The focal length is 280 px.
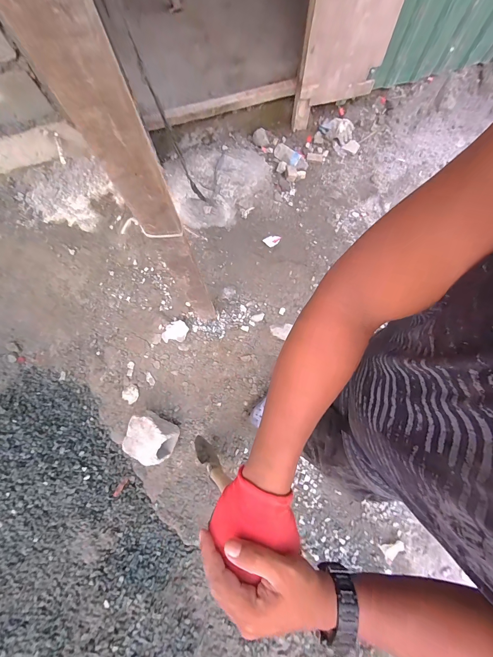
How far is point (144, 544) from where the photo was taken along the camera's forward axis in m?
1.240

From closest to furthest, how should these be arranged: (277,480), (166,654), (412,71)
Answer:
(277,480) < (166,654) < (412,71)

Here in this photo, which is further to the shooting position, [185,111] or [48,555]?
[185,111]

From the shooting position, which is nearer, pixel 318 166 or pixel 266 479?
pixel 266 479

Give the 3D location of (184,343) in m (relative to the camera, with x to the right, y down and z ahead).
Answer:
(-0.287, 0.067, 1.322)

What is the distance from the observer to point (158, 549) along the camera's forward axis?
124.0 cm

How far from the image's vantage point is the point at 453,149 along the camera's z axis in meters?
1.568

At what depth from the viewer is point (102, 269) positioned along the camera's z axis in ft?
4.917

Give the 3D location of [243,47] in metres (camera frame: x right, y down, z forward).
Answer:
(-0.019, -1.582, 1.602)

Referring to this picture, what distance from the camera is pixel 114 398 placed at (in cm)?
139.5

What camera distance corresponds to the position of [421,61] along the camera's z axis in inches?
56.03

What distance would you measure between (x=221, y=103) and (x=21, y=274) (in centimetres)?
133.4

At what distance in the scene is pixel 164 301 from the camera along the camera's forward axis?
141.0 centimetres

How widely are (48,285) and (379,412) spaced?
1.707m

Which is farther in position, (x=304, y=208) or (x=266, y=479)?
(x=304, y=208)

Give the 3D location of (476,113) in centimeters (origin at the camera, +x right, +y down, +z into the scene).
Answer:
(125.4, -117.1, 155.4)

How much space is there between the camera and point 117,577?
116.4 cm

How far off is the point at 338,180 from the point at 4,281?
1.868 m

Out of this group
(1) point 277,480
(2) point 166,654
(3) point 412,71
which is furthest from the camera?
(3) point 412,71

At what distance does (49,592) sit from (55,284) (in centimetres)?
138.0

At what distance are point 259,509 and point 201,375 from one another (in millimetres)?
1048

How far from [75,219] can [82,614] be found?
174.1 cm

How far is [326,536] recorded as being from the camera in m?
1.282
